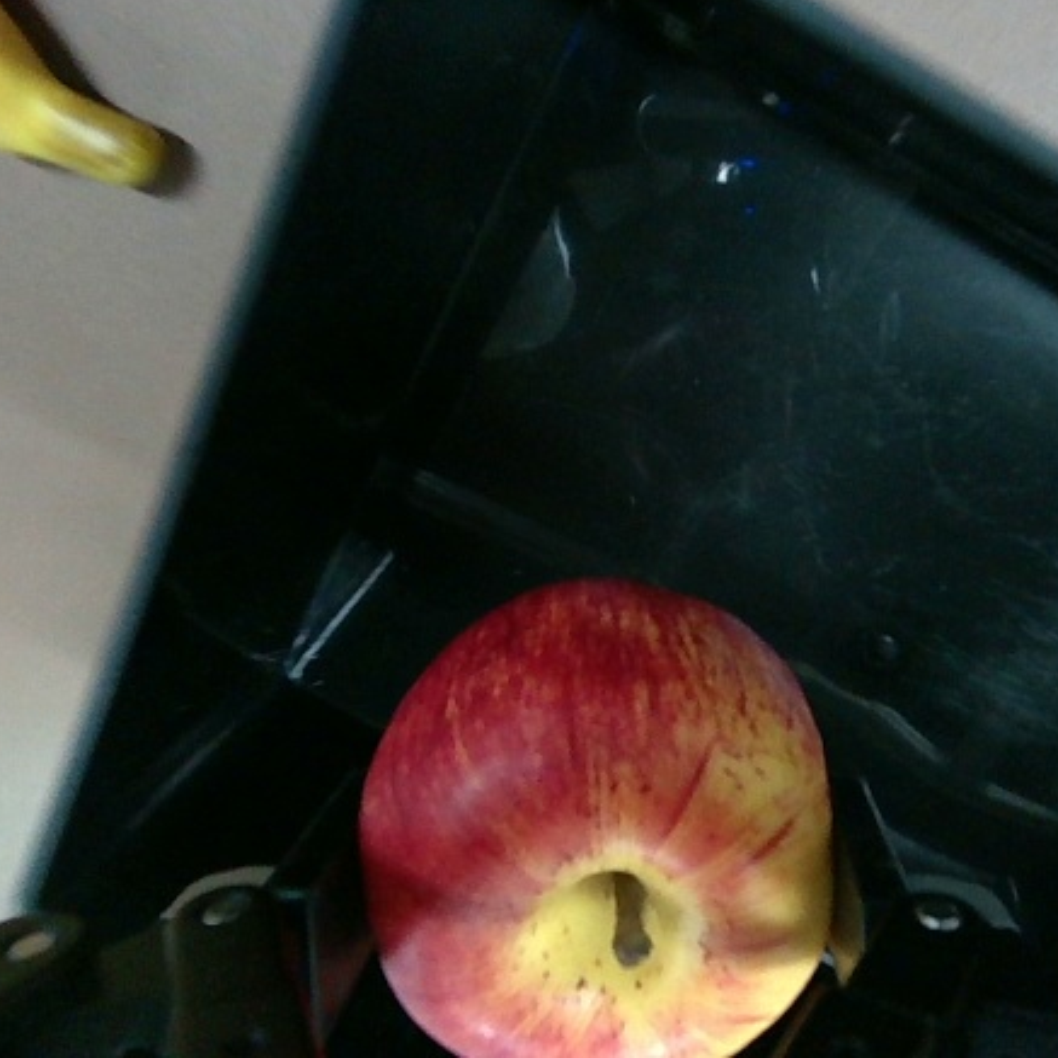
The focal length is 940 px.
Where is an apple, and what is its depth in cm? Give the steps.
Location: (591, 807)
Edges: (359, 818), (831, 818)
Span in pixels = 831 - 359 = 472 px
Actual span ≈ 6.7 cm
Distance from the camera = focal length · actual span / span in pixels = 940 · 6.7 / 472 = 13.3 cm
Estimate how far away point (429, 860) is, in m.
0.12
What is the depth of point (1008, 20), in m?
0.21
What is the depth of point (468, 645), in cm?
14.4
